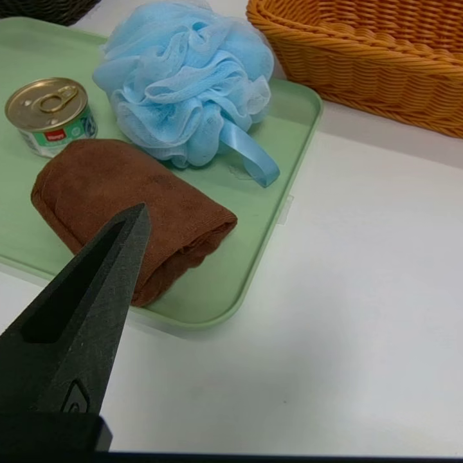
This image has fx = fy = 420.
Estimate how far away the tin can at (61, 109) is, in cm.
32.5
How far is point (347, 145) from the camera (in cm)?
38.2
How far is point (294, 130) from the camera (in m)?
0.388
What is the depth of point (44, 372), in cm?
6.5
